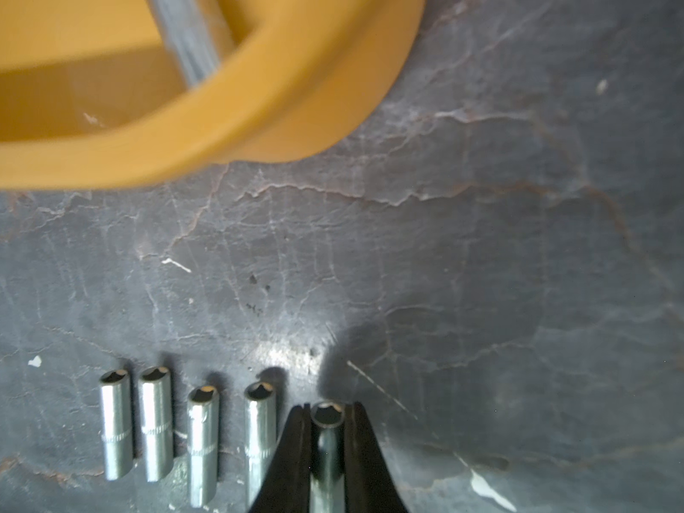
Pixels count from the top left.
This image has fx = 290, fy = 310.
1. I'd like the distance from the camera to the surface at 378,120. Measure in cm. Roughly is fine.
9cm or so.
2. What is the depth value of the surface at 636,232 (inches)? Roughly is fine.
Depth: 3in.
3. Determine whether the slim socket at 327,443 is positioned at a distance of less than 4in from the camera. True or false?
true
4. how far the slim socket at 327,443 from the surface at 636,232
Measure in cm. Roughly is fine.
I get 10cm.
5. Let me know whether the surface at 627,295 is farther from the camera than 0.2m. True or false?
false
